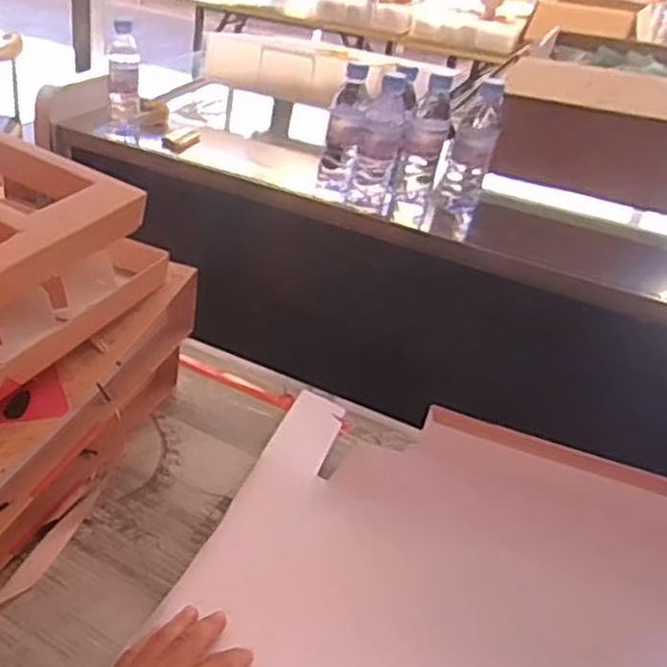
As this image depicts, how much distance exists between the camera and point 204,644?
48.8cm

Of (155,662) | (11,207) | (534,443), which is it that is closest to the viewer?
(155,662)

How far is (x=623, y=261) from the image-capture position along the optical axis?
1.177m

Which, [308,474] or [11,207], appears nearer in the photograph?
[11,207]

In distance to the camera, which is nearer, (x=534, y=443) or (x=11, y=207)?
(x=11, y=207)

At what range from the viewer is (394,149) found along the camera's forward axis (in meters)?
1.112

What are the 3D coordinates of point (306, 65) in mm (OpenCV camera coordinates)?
(-76, -532, 1495)

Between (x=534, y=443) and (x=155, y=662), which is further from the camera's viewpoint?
(x=534, y=443)

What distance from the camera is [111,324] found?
629mm

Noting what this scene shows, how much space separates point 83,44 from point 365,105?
5.892ft

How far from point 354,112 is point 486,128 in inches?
7.29

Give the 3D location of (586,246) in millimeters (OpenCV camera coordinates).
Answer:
(360, -123, 1201)

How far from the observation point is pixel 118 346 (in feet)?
2.036

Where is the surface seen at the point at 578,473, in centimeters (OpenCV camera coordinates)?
(20.0, 12.5, 66.3)

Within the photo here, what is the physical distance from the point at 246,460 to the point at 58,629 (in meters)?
0.261

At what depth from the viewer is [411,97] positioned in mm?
1117

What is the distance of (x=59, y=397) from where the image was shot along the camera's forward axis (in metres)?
0.546

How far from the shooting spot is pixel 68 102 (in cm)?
124.3

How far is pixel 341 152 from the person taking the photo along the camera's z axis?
3.711 ft

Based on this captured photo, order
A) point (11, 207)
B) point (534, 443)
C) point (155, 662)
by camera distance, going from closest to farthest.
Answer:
point (155, 662) < point (11, 207) < point (534, 443)

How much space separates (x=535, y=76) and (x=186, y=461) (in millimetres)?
882

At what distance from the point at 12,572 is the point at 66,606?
61 millimetres

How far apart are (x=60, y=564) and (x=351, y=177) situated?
0.769m
